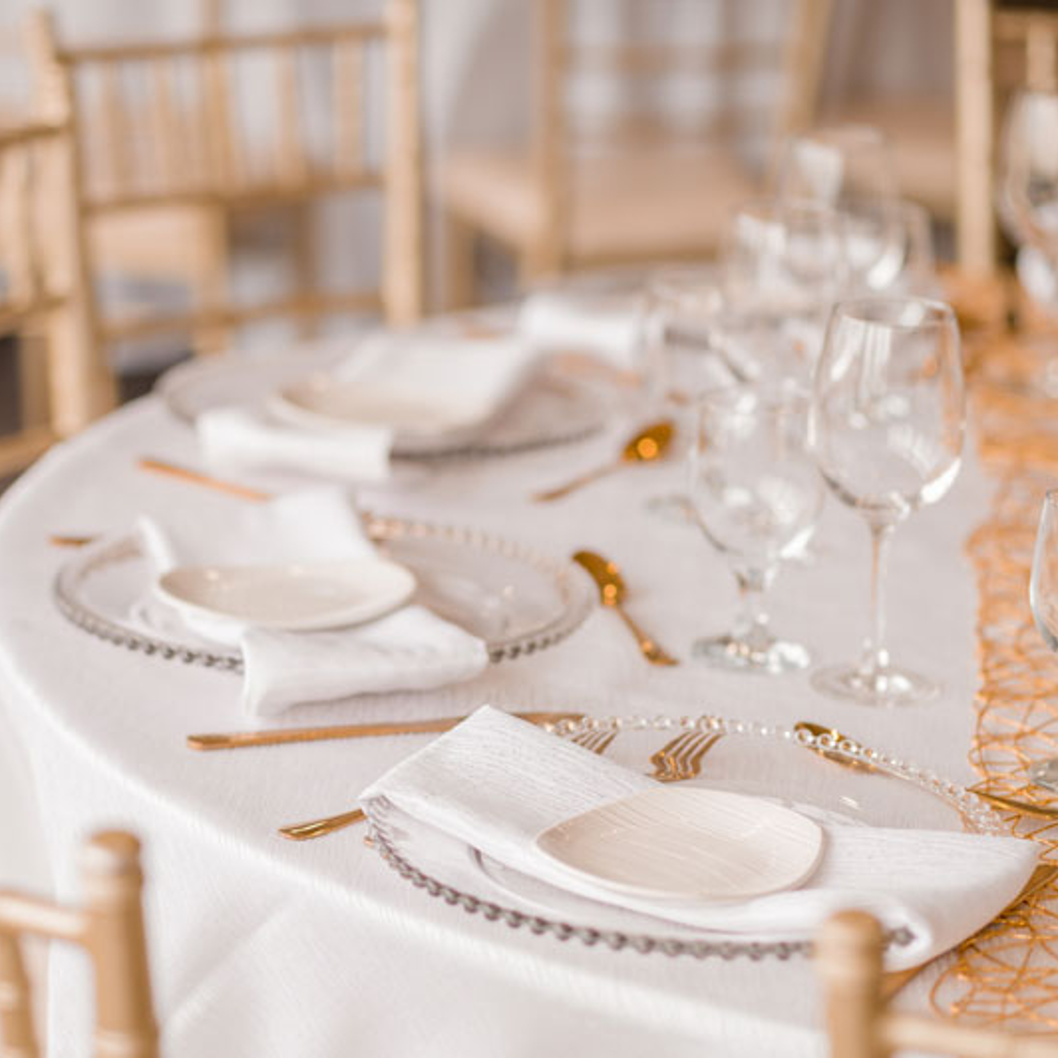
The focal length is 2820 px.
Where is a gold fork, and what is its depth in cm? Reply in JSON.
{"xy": [354, 816], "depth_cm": 141.9}
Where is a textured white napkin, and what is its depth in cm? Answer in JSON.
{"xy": [571, 780], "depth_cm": 140.7}
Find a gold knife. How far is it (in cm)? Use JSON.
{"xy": [351, 732], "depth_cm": 150.9}
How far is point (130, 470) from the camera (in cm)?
194.0
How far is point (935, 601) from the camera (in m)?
1.72
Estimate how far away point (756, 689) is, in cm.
158.4
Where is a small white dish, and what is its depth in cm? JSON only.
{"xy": [687, 846], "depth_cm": 136.5}
